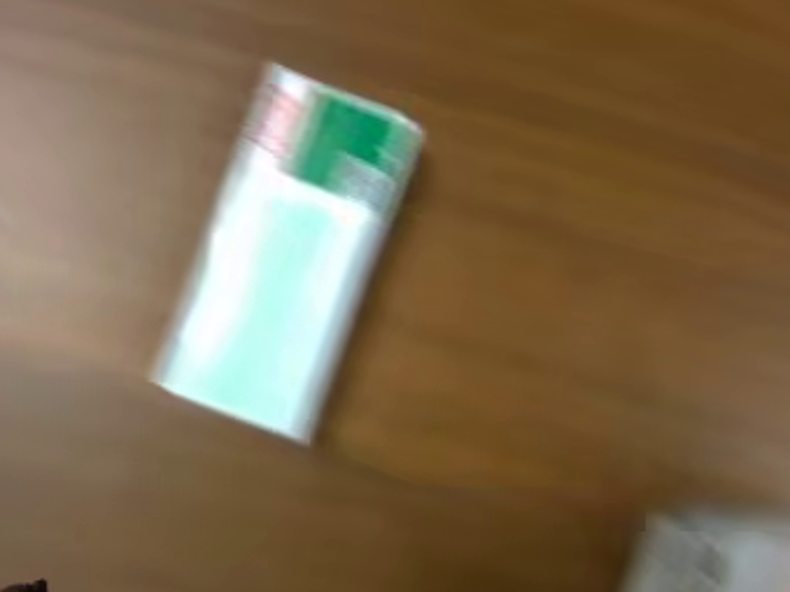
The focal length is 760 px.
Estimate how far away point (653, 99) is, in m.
0.31
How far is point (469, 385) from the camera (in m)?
0.29
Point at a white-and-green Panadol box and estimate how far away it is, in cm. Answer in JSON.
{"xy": [325, 148], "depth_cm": 26.4}
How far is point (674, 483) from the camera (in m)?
0.30
